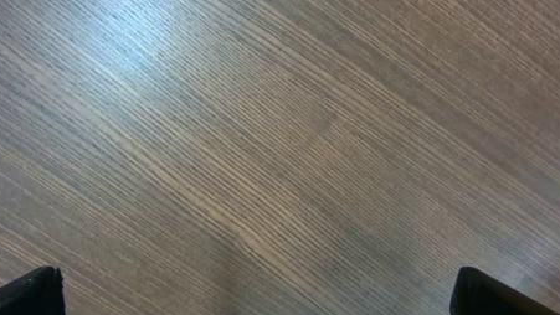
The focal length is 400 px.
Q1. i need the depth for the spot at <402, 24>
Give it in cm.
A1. 24.8 centimetres

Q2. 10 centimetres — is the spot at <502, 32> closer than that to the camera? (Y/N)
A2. N

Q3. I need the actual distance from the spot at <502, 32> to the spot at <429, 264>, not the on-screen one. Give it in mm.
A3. 153 millimetres

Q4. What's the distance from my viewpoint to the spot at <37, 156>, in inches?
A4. 9.1 inches

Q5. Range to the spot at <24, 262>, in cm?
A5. 23.5 centimetres

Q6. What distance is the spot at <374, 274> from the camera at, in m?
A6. 0.259 metres

